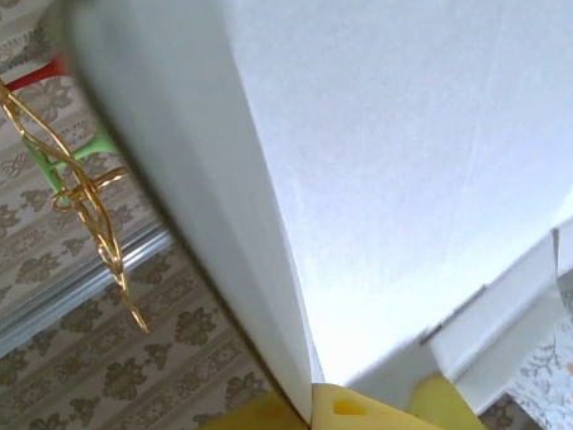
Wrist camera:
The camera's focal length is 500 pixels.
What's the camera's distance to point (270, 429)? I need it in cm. The range from the camera to point (270, 429) is 7.3 cm.
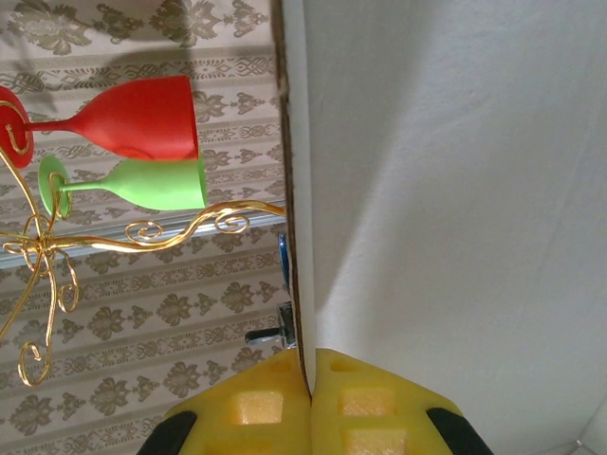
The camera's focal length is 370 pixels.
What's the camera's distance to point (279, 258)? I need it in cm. The range from the camera to point (279, 258) is 85.0 cm.
